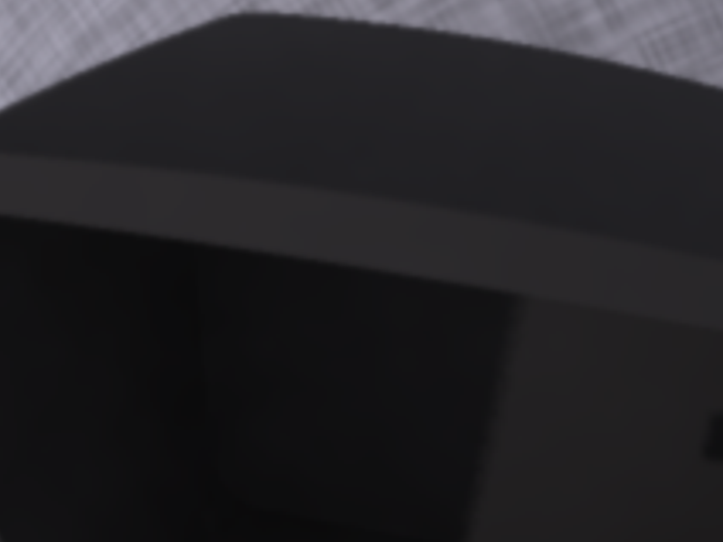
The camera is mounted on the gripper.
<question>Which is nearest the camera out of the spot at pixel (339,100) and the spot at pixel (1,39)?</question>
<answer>the spot at pixel (339,100)</answer>
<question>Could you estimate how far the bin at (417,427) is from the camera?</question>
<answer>about 166 mm</answer>
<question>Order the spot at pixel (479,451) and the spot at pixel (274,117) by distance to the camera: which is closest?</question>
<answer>the spot at pixel (274,117)</answer>
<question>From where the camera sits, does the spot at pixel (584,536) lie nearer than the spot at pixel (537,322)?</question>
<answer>no</answer>
